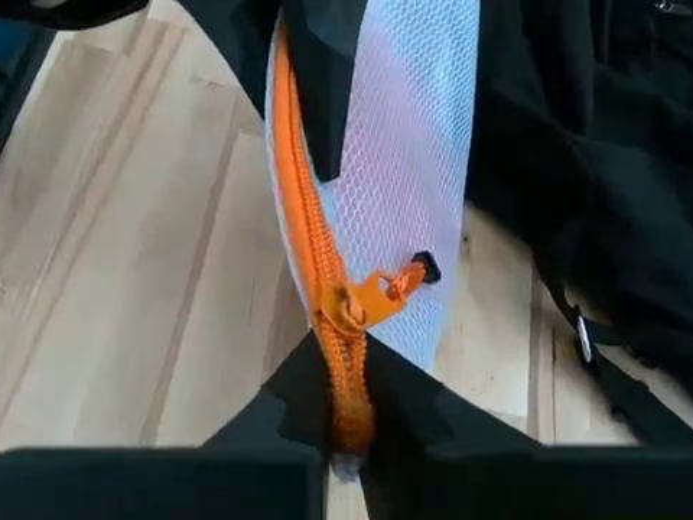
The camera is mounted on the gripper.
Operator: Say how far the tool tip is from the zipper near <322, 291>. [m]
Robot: The fingertips are 0.021 meters from the zipper near <322, 291>.
